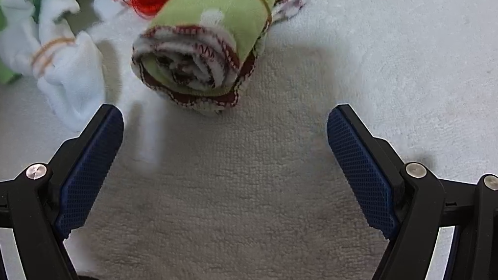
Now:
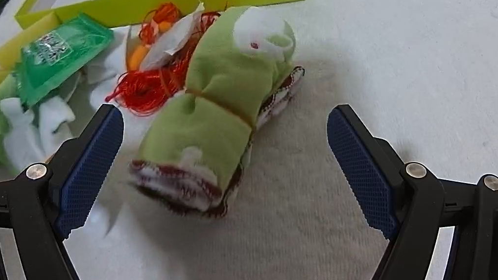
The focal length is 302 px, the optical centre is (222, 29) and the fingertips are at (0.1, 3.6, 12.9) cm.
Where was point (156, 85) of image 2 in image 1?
out of view
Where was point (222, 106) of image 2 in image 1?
out of view
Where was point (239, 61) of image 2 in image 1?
out of view
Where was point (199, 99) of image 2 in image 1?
out of view
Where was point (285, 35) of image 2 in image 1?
out of view
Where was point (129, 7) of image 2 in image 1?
out of view
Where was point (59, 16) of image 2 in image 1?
out of view
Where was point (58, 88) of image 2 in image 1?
out of view
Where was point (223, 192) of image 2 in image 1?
[238, 71]
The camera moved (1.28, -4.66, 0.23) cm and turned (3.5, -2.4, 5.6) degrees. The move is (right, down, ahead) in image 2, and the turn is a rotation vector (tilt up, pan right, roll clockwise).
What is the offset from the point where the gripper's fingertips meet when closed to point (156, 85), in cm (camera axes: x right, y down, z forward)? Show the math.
Match in image 1: out of view, so can't triangulate
Depth by eye ≈ 18.4 cm
Right of the camera = (x − centre x) × depth ÷ focal length = (156 − 222) × 18.4 ÷ 302 = -4.0 cm
Down from the camera = (y − centre y) × depth ÷ focal length = (85 − 29) × 18.4 ÷ 302 = 3.4 cm
From the fingertips = (right, down, depth) − fingertips = (-4.0, 3.4, 18.4) − (0.1, 3.6, 12.9) = (-4.1, -0.2, 5.5) cm
Between the fingers? no
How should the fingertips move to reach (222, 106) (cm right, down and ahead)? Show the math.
Match in image 1: out of view, so can't triangulate
Depth by eye ≈ 13.0 cm
Right of the camera = (x − centre x) × depth ÷ focal length = (222 − 222) × 13.0 ÷ 302 = 0.0 cm
Down from the camera = (y − centre y) × depth ÷ focal length = (106 − 29) × 13.0 ÷ 302 = 3.3 cm
From the fingertips = (right, down, depth) − fingertips = (0.0, 3.3, 13.0) − (0.1, 3.6, 12.9) = (-0.1, -0.3, 0.1) cm
Between the fingers? yes
